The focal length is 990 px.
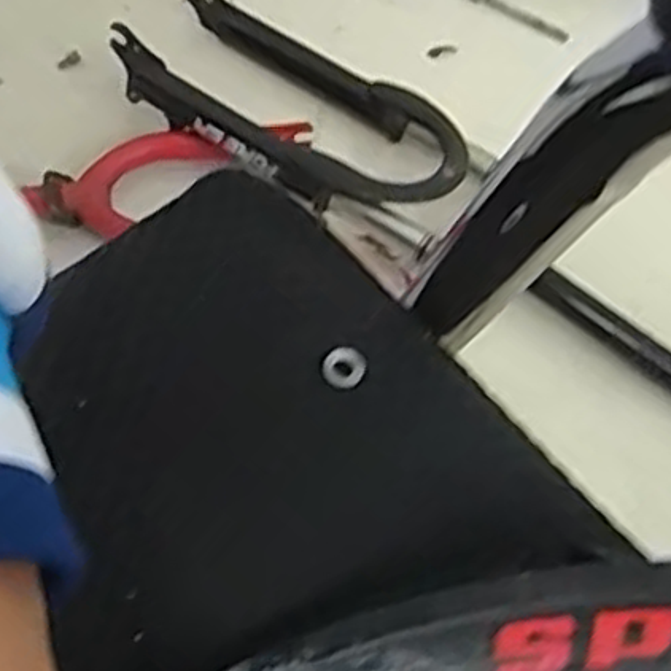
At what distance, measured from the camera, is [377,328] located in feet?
1.003

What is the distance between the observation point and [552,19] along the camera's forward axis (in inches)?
38.80

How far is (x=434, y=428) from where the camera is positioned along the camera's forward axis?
29.1 centimetres

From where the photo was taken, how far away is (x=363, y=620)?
0.769ft

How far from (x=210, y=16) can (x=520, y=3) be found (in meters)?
0.298

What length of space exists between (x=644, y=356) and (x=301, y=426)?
1.953ft

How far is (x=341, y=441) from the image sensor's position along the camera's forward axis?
28.4cm

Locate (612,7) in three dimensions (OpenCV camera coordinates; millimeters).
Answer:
(260, -307, 994)

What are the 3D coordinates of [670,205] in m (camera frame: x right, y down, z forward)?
(0.297, -0.113, 0.923)

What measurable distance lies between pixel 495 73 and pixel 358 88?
154mm

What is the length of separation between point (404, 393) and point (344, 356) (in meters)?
0.021

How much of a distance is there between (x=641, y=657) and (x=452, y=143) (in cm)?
68.5

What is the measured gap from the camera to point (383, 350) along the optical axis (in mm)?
301

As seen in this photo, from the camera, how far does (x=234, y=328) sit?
0.297 m

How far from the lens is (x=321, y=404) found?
0.948 ft

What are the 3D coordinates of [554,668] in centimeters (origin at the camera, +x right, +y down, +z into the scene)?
(5.0, 7.6, 22.2)

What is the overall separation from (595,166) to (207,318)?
4.84 inches

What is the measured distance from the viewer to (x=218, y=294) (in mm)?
301
